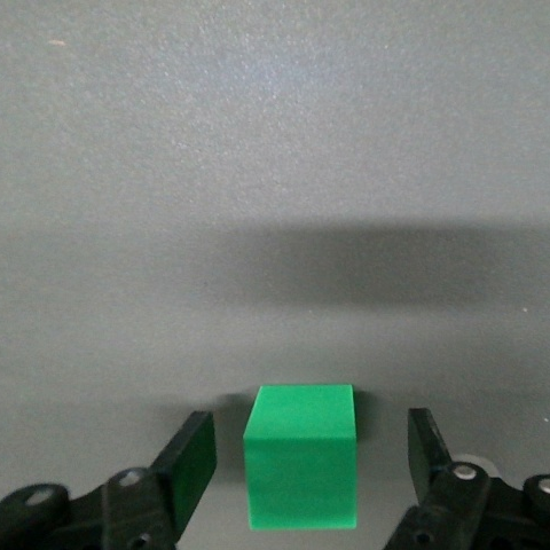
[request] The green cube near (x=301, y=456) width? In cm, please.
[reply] 3.4 centimeters
